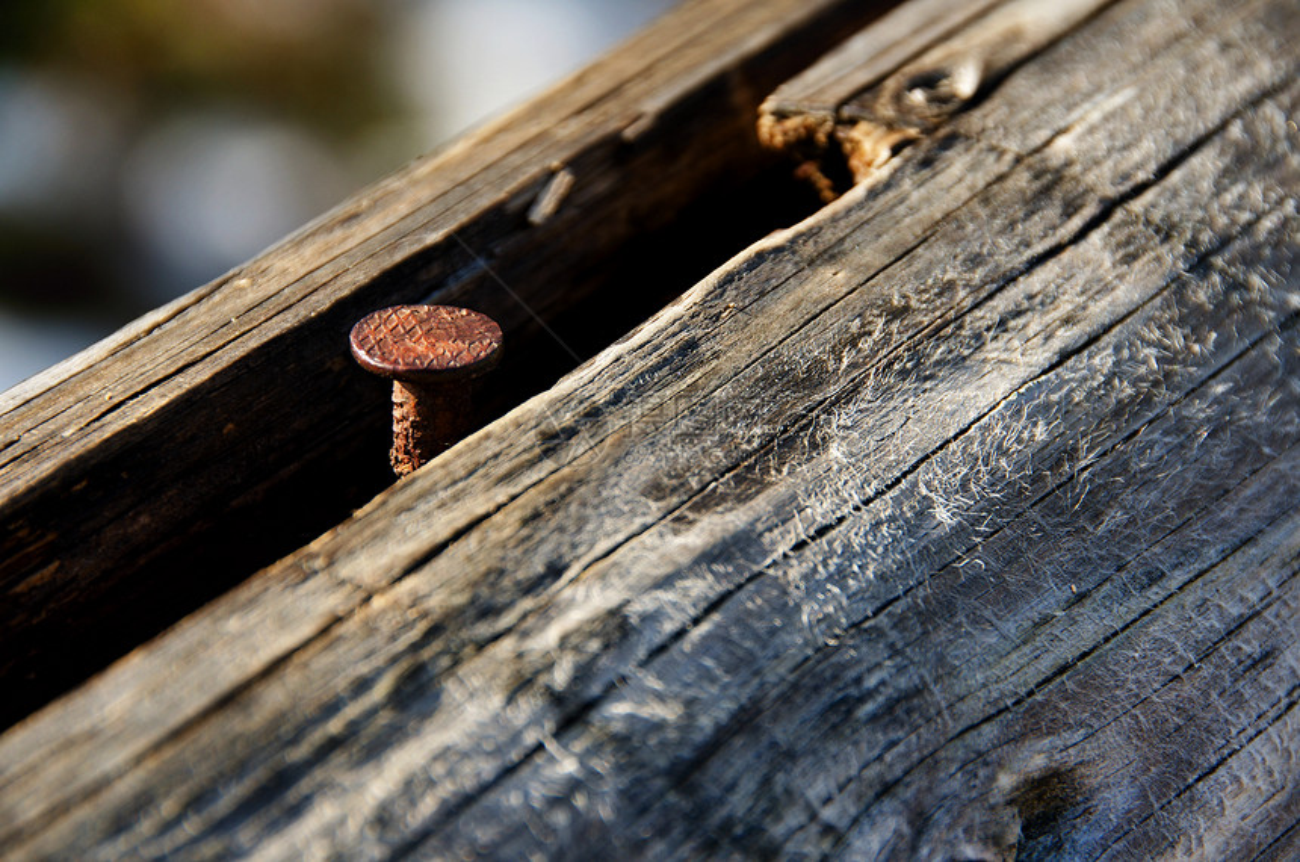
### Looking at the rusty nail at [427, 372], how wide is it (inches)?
Roughly 0.3 inches.

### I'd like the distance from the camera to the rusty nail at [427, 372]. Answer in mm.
It's 82 millimeters away.

